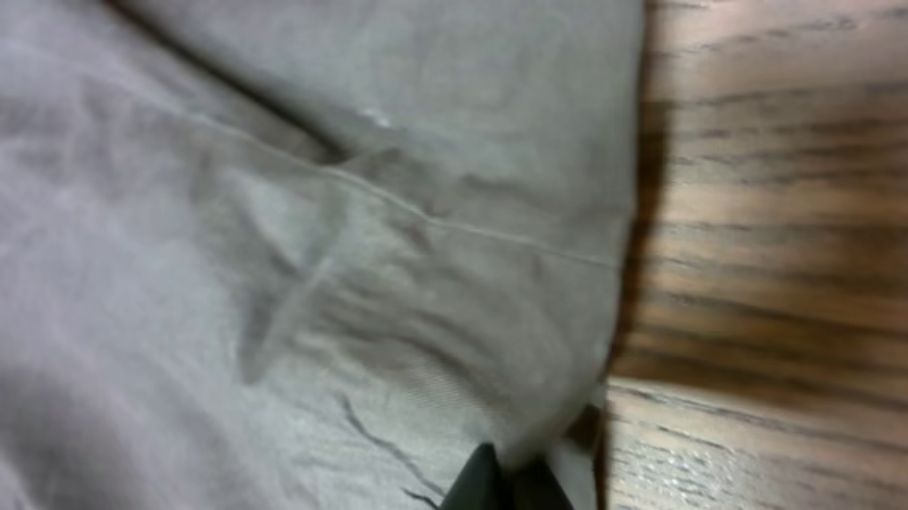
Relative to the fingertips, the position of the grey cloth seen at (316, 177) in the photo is higher.
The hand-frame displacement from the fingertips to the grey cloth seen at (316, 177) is 4.8 cm to the left, 4.2 cm up and 5.7 cm forward.
